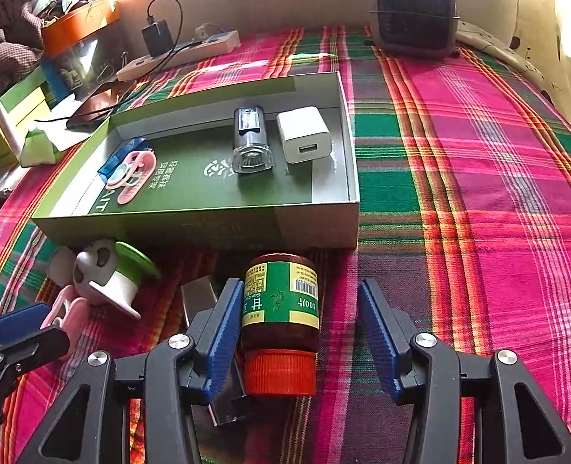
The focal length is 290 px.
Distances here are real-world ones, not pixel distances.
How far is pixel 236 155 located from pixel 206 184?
0.033 meters

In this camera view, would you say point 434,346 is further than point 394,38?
No

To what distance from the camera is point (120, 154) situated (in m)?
0.222

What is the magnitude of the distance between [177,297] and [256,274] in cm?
6.0

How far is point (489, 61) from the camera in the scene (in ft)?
0.944

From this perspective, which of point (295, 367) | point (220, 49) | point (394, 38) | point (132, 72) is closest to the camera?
point (295, 367)

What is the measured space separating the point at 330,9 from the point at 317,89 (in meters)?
0.376

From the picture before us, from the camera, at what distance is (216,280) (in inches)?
5.88

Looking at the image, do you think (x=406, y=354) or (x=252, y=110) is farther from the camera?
(x=252, y=110)

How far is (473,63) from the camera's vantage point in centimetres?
28.2

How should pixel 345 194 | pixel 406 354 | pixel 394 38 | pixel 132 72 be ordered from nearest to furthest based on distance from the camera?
pixel 406 354, pixel 345 194, pixel 394 38, pixel 132 72

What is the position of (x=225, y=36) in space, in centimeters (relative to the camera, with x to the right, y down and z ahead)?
(-10.9, -33.6, 40.6)

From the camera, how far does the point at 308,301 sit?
0.351 ft

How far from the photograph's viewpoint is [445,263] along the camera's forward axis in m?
0.130

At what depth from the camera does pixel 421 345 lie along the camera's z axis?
0.073 metres

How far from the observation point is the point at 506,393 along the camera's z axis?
0.047 meters

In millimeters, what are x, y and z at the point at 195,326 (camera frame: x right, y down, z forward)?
(-30, 32, 89)

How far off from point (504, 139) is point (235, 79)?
0.307 metres

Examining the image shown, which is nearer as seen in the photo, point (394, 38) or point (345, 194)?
point (345, 194)

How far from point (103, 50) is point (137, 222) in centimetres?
65.8

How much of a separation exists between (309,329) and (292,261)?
0.092 ft

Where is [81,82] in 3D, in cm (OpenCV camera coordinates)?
(-49.1, -34.0, 48.0)

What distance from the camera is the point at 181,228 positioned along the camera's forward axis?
0.143 meters
